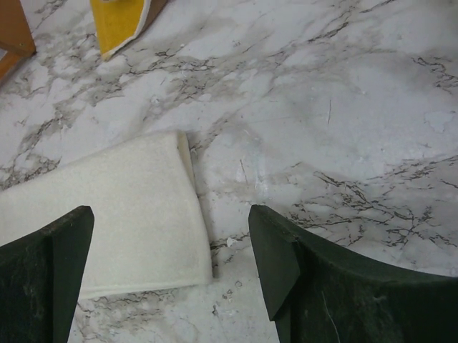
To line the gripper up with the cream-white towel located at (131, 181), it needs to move 5.0cm left.
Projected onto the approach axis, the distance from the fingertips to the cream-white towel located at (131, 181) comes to 12.5cm.
